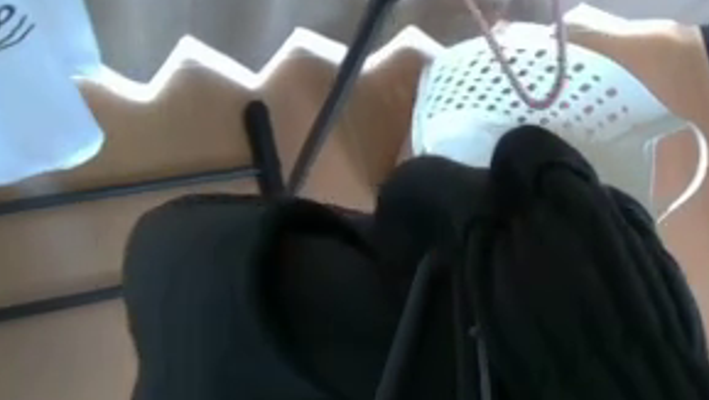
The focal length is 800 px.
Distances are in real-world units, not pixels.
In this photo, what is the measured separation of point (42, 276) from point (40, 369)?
14.3 cm

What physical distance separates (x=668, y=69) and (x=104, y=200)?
3.792 feet

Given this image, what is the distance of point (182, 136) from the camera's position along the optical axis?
1.401 metres

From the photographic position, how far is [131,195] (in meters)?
1.347

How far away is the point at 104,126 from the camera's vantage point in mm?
1379

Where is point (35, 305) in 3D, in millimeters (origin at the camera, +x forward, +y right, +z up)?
(1254, -478, -162)

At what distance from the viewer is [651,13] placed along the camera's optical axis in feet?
5.325

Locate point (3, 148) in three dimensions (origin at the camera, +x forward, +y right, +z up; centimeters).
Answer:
(89.8, -36.6, 5.1)

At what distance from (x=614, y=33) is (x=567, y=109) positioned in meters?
0.394

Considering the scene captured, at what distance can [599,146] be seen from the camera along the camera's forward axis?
54.44 inches

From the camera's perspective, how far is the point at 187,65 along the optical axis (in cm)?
144.3

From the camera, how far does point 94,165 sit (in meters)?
1.352

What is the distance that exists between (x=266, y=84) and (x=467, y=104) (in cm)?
35.5

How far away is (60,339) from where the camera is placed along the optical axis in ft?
4.138

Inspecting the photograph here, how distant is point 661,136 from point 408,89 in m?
0.482

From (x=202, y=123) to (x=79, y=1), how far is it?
0.549 m

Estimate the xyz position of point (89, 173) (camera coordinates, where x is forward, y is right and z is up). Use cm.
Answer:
(134.5, -41.9, 3.9)

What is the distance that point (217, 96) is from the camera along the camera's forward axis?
4.713 feet
